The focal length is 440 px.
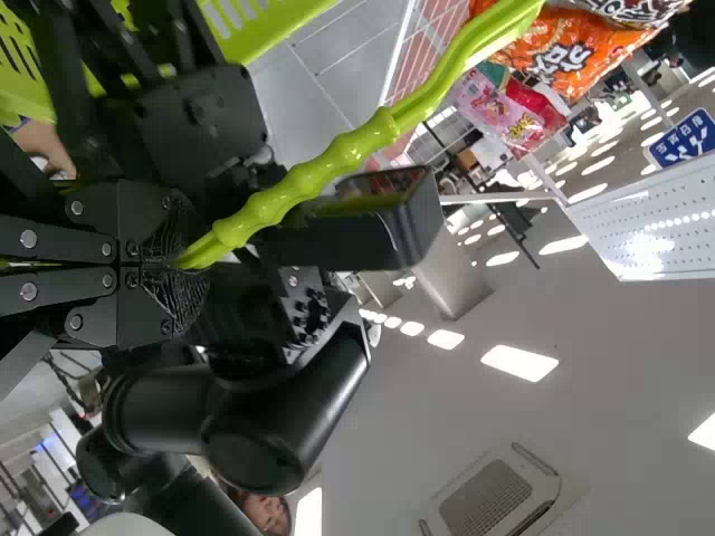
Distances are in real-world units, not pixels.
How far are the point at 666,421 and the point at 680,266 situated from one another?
197.9 cm

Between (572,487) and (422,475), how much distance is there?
1262mm

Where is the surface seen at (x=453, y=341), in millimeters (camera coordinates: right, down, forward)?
(1164, 938, 5312)

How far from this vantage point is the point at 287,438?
0.27 metres

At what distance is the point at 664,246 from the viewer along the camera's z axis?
28.82 inches

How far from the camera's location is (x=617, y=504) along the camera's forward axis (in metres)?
1.98

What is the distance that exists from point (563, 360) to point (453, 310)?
115.22 inches

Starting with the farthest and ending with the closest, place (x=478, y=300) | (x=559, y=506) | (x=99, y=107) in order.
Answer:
1. (x=478, y=300)
2. (x=559, y=506)
3. (x=99, y=107)

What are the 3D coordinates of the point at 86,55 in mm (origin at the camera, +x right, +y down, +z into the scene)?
(-114, -88, 183)

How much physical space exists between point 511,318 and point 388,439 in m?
1.86

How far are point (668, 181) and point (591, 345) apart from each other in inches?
119.52

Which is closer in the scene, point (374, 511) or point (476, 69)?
point (476, 69)

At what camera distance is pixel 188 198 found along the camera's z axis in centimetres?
20.1

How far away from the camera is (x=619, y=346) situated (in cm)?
303.2

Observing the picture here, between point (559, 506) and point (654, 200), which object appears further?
point (559, 506)

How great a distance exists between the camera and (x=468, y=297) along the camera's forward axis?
631.3cm

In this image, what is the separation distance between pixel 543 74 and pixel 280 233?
0.59m

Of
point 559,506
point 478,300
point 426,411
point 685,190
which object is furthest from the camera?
point 478,300

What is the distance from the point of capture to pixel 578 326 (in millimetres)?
3642

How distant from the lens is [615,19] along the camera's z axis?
20.21 inches

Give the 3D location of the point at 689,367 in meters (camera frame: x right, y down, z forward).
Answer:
(1.870, 0.586, 2.437)

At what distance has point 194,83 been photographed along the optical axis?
0.637ft
